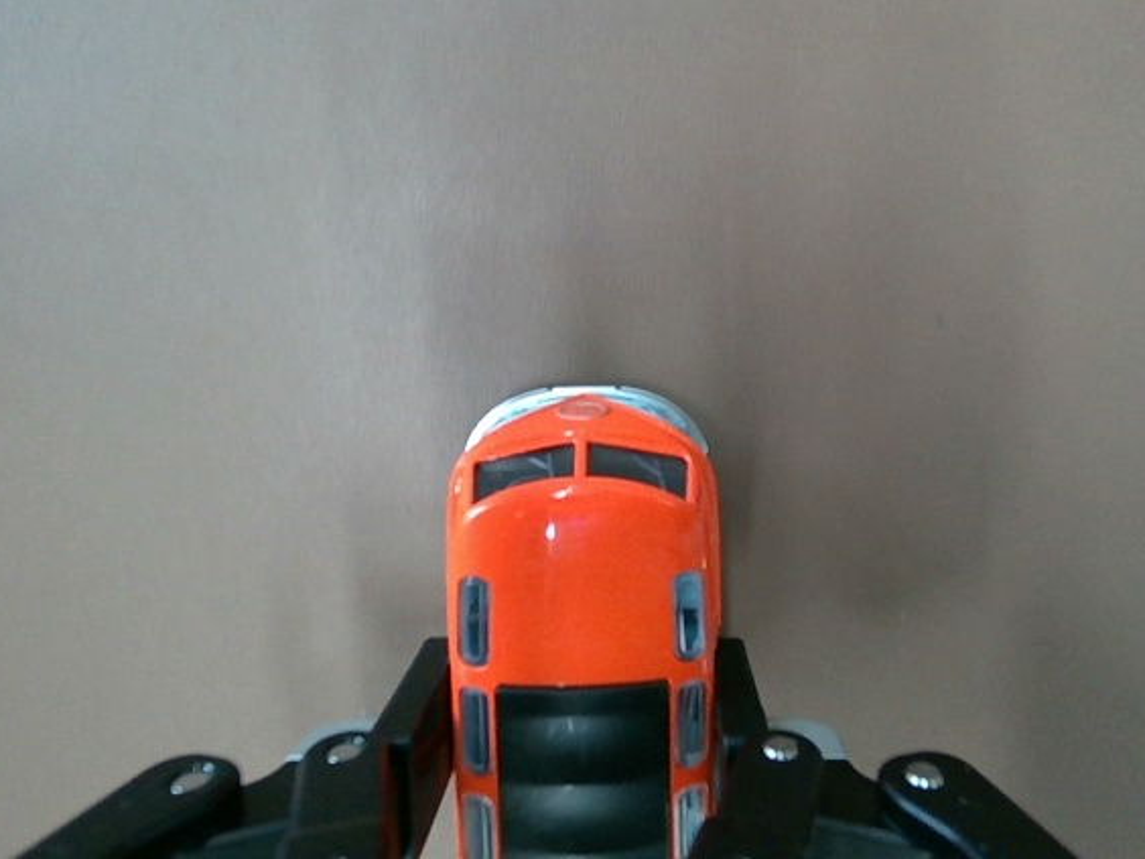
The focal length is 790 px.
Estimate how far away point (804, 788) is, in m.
0.10
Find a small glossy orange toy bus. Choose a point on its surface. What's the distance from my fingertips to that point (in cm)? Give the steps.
Where the fingertips would meet: pixel (582, 678), depth ≈ 16.4 cm
Small glossy orange toy bus: pixel (581, 559), depth ≈ 11.8 cm
Ahead = object depth - fingertip depth = 11.8 - 16.4 = -4.6 cm
Right of the fingertips ≈ 0.3 cm
Down from the fingertips ≈ -3.5 cm
Straight-line distance = √(ahead² + right² + down²) = √((-4.6)² + 0.3² + (-3.5)²) = 5.8 cm
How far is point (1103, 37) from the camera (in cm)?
16.7
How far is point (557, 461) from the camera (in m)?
0.12
